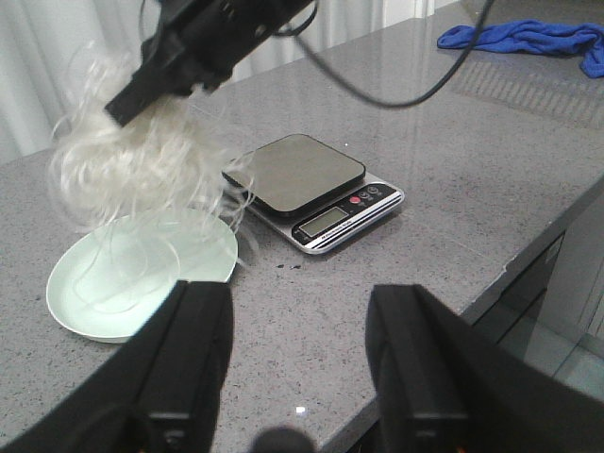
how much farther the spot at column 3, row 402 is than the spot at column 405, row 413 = 289 mm.
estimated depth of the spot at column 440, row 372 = 86 mm.
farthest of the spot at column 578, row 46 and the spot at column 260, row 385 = The spot at column 578, row 46.
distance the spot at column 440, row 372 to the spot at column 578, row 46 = 984 mm.
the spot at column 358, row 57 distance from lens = 991 mm.
